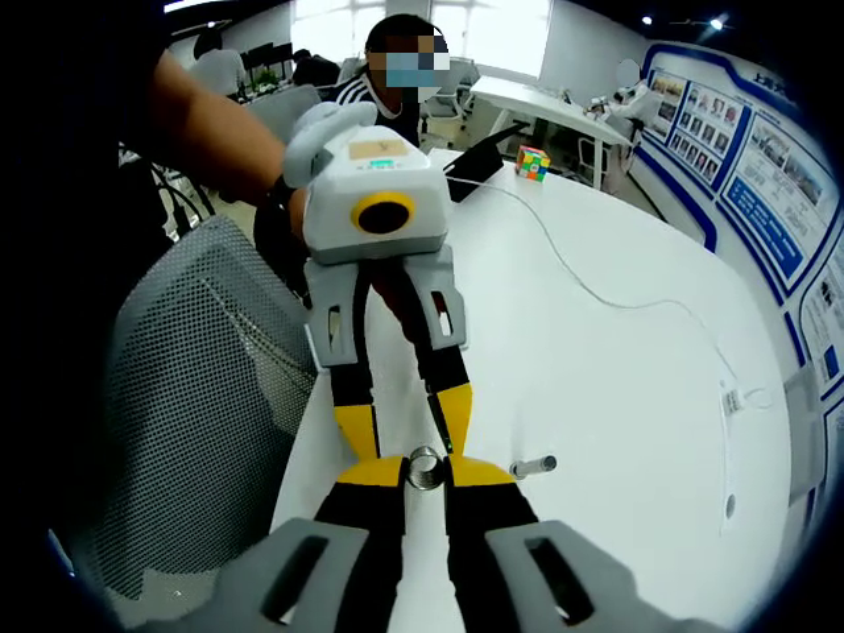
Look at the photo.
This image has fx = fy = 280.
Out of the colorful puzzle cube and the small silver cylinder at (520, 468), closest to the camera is the small silver cylinder.
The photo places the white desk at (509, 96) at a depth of 1.294 m.
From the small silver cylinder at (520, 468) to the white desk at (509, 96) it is 1.999 m.
